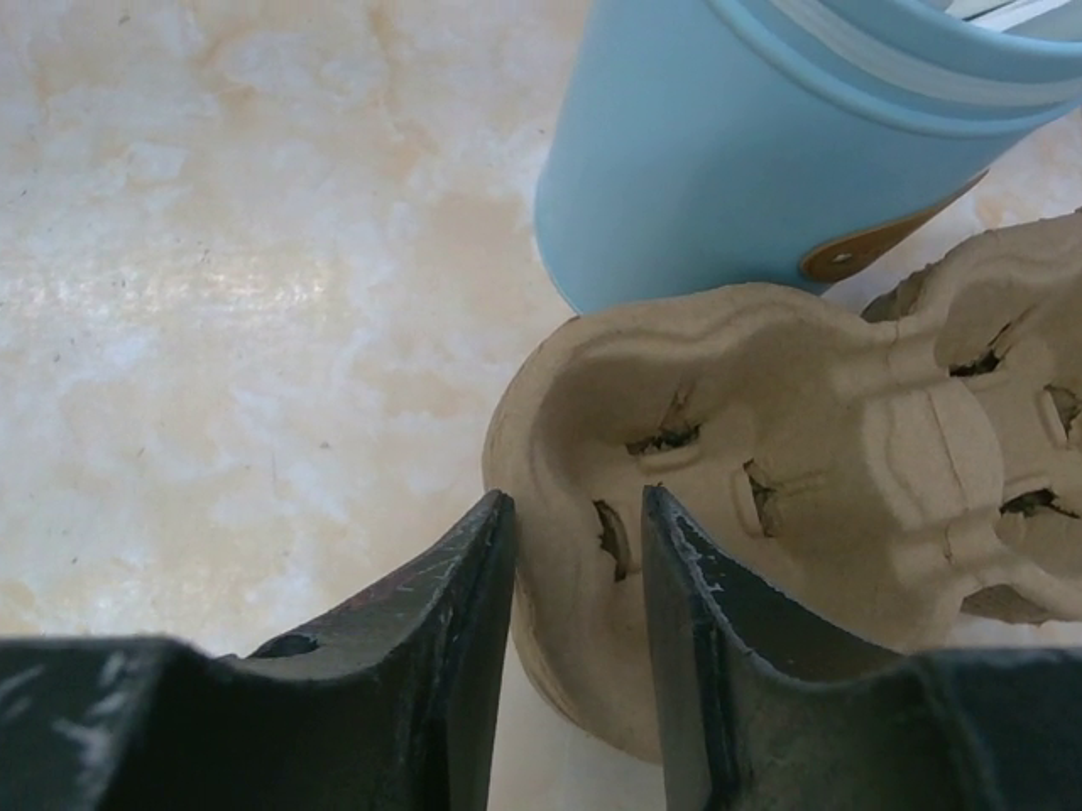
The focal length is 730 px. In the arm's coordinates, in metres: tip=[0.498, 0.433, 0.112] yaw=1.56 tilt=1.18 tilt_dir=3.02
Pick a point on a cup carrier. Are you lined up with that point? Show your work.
Cup carrier: at (895, 440)
Going straight down, the gripper lands at: (566, 518)
Error right in the picture ≈ 0.082 m
Error up in the picture ≈ 0.022 m
Picture right, in the arm's axes = (cos(yaw), sin(yaw)) = (cos(1.56), sin(1.56)) = (0.011, 1.000)
Picture up, in the arm's axes = (-sin(yaw), cos(yaw)) = (-1.000, 0.011)
Move = error right · picture right + error up · picture up = 0.082 · (0.011, 1.000) + 0.022 · (-1.000, 0.011) = (-0.021, 0.082) m
Goal = tip + move = (0.498, 0.433) + (-0.021, 0.082) = (0.477, 0.515) m
Length of the move = √((-0.021)² + 0.082²) = 0.085 m
Lined up (within 0.02 m)? 0.085 ≥ 0.02, so no
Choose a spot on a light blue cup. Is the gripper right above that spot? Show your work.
Light blue cup: at (692, 168)
Going straight down, the gripper lands at: (566, 518)
Error right in the picture ≈ 0.022 m
Error up in the picture ≈ 0.076 m
Picture right, in the arm's axes = (cos(yaw), sin(yaw)) = (cos(1.56), sin(1.56)) = (0.011, 1.000)
Picture up, in the arm's axes = (-sin(yaw), cos(yaw)) = (-1.000, 0.011)
Move = error right · picture right + error up · picture up = 0.022 · (0.011, 1.000) + 0.076 · (-1.000, 0.011) = (-0.076, 0.023) m
Goal = tip + move = (0.498, 0.433) + (-0.076, 0.023) = (0.422, 0.456) m
Length of the move = √((-0.076)² + 0.023²) = 0.079 m
Lined up (within 0.02 m)? 0.079 ≥ 0.02, so no
